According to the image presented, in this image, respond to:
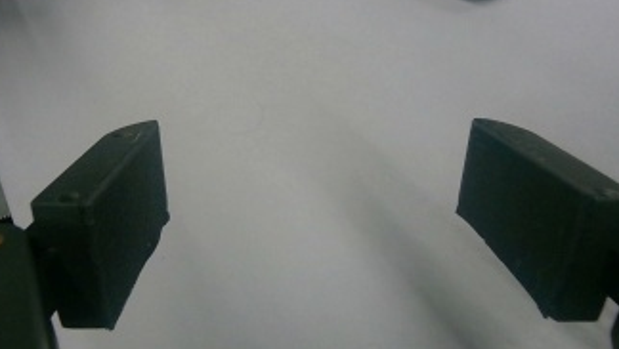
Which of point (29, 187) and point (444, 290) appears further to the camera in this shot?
point (29, 187)

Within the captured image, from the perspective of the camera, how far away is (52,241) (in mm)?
67

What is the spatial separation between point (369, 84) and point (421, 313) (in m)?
0.098

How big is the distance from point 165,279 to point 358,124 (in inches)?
4.11

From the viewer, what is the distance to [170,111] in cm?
21.2

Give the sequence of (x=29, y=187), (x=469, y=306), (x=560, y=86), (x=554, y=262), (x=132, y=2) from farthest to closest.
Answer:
1. (x=132, y=2)
2. (x=29, y=187)
3. (x=560, y=86)
4. (x=469, y=306)
5. (x=554, y=262)

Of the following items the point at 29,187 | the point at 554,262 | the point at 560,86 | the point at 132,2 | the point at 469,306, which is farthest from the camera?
the point at 132,2

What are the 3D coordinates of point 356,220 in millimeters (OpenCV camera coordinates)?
(18, 17, 162)

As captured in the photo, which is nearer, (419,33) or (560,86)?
(560,86)

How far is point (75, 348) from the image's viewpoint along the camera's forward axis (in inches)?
6.65

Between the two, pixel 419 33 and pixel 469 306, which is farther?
pixel 419 33

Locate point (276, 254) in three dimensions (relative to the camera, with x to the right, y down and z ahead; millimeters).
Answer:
(-13, 31, 165)

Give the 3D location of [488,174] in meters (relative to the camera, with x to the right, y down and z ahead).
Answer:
(0.041, 0.000, 0.098)

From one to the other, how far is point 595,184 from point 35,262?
0.094 metres

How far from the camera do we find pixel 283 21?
219 millimetres

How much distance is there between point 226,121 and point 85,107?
9.5 cm

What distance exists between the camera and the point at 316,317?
15.1cm

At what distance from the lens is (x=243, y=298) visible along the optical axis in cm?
16.0

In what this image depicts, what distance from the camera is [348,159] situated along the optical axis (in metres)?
0.174

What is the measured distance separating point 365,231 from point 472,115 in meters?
0.064

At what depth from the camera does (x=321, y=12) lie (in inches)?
8.42

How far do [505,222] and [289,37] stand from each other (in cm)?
15.4

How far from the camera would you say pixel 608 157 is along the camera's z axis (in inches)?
5.88
